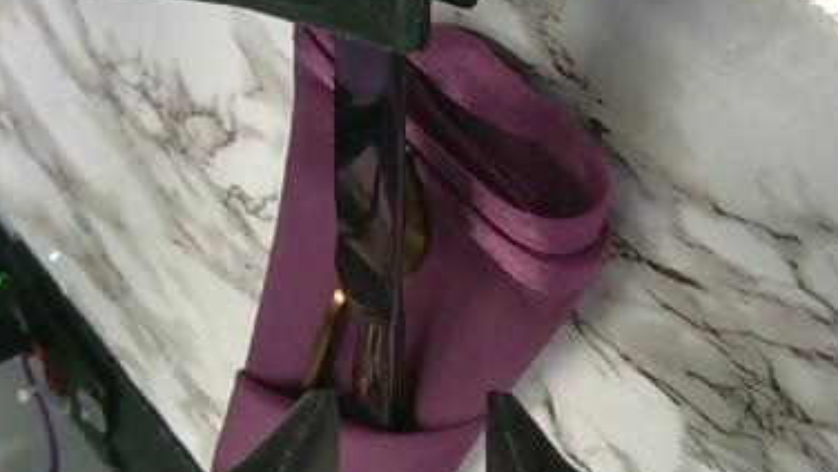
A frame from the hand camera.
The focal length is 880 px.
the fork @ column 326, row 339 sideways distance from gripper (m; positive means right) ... -0.03
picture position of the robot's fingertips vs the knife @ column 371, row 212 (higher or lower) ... lower
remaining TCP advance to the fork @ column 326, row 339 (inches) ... 3
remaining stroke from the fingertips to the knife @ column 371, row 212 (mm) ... 37
